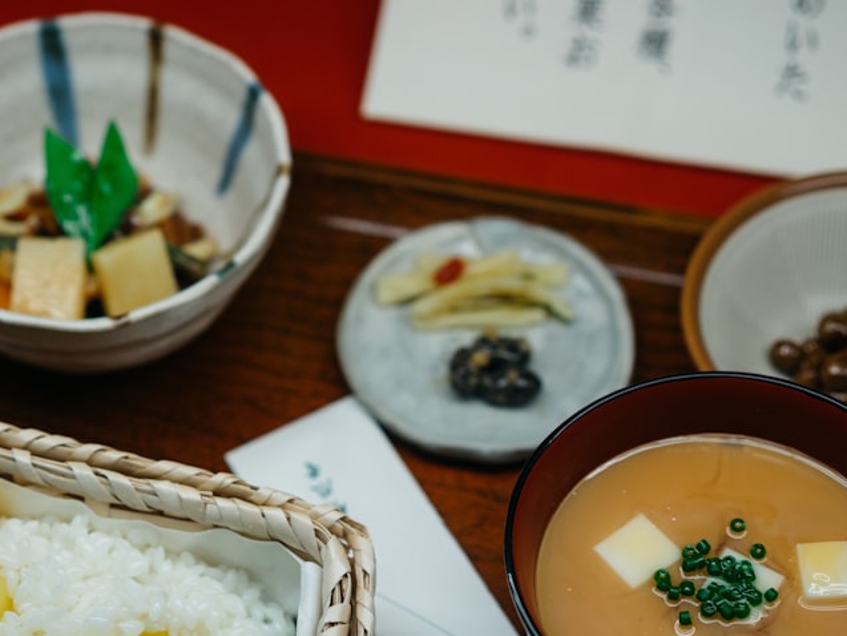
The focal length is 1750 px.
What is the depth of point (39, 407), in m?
0.55
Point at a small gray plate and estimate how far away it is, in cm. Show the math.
Location: (424, 355)
Edge pixels: (342, 366), (632, 326)
Size in pixels = √((632 - 342)² + (366 - 326)²) = 293 px
Real size ≈ 9.2 cm
Distance from the camera = focal length · real size / size in pixels = 1750 · 9.2 / 293 = 54.9 cm
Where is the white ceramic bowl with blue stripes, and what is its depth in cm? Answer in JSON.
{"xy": [79, 97], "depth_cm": 59.1}
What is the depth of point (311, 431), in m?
0.54
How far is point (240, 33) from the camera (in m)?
0.64
